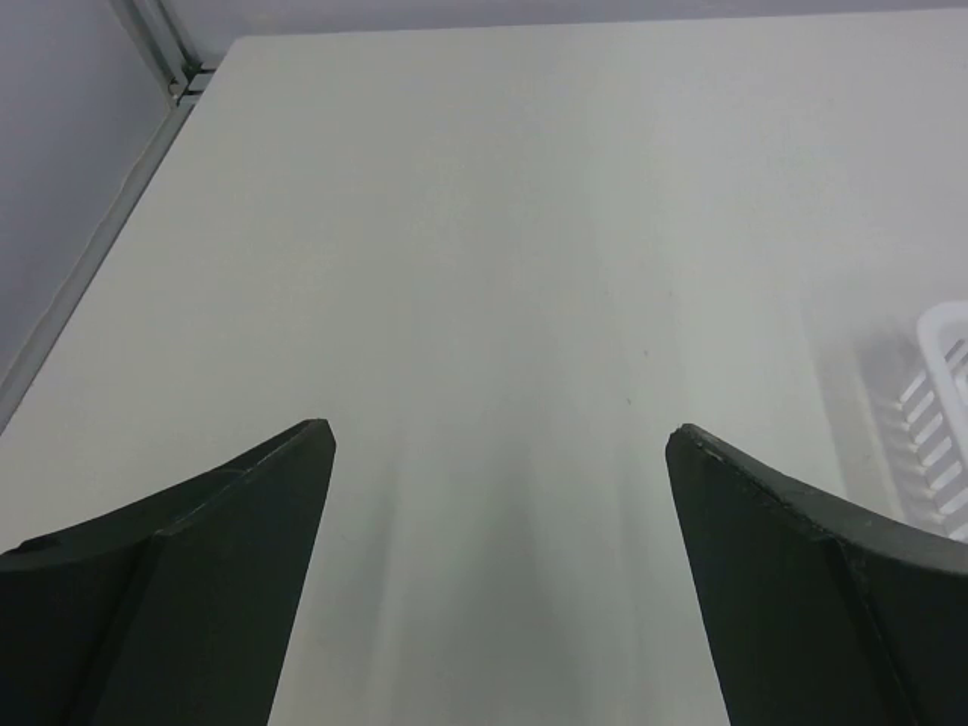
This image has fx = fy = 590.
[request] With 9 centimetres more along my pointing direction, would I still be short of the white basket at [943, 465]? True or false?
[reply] false
